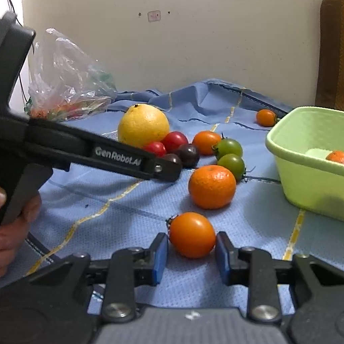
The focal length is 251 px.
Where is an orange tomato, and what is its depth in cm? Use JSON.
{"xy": [193, 234], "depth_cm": 13.4}
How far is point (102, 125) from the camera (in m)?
0.43
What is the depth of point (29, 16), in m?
0.60
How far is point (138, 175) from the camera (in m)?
0.15
